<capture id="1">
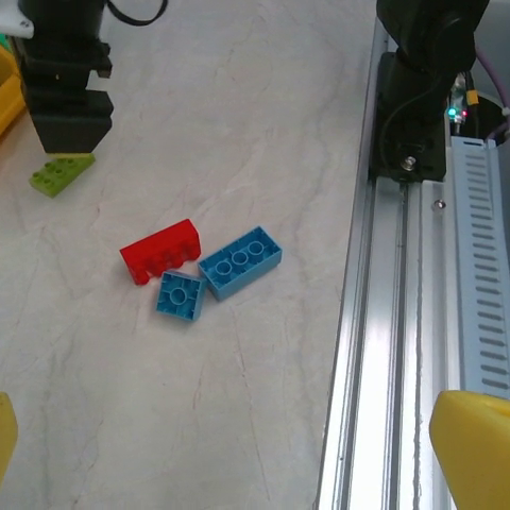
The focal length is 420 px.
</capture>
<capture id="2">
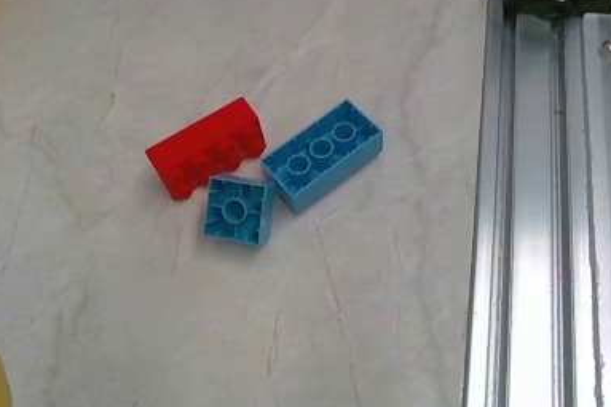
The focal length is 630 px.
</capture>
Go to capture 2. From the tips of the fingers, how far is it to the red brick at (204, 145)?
0.261 m.

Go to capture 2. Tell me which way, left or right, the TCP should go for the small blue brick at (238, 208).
From what I can see, left.

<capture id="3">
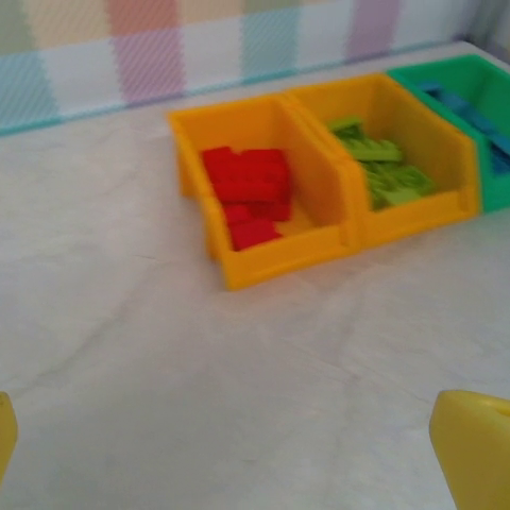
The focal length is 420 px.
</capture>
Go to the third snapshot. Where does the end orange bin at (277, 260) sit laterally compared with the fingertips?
Should be 0.046 m right.

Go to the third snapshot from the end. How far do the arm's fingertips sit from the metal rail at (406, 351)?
My estimate: 0.263 m.

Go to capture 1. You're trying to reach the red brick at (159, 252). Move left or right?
The answer is left.

